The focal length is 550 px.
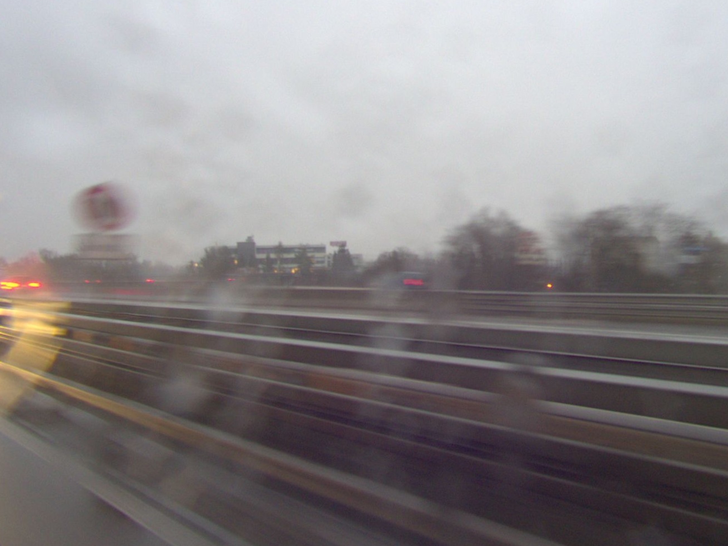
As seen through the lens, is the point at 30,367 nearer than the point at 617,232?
Yes

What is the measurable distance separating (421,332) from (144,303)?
19.4ft

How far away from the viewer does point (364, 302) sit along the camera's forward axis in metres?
24.1

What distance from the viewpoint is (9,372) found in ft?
30.8

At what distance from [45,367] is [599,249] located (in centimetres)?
3154

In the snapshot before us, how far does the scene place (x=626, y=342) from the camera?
12.0 ft

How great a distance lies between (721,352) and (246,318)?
5454 millimetres

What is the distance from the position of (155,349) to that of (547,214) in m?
14.1

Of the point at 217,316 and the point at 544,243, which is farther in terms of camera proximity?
the point at 544,243

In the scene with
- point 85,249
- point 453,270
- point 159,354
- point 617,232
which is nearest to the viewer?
point 85,249

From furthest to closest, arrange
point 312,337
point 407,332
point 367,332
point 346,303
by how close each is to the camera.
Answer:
1. point 346,303
2. point 312,337
3. point 367,332
4. point 407,332

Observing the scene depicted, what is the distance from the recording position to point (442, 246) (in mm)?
54191

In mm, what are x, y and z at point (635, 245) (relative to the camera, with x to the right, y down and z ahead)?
(17238, -1726, 33563)

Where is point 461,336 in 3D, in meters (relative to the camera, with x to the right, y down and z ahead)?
(0.84, 0.53, 4.72)

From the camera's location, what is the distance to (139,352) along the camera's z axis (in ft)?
30.9

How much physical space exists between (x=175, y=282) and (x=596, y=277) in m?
30.0

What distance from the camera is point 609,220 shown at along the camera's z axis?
106 ft

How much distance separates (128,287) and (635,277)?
1282 inches

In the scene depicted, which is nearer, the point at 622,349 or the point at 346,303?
the point at 622,349

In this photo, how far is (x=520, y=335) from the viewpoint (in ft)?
14.0

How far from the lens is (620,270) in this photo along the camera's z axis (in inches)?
1361

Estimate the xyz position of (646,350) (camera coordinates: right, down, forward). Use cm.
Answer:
(192, 51, 359)

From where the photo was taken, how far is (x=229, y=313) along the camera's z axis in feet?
24.8
